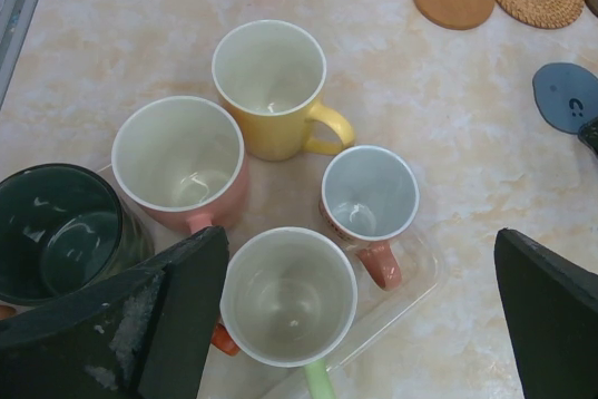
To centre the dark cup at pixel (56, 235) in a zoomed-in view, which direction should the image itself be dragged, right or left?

right

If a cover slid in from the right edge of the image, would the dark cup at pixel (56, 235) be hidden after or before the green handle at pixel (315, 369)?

after

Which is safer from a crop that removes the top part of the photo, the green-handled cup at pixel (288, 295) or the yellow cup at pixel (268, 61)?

the green-handled cup

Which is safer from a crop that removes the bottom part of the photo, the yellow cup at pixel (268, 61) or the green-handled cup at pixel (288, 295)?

the yellow cup

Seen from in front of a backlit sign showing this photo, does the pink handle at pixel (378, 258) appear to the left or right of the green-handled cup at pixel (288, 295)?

right

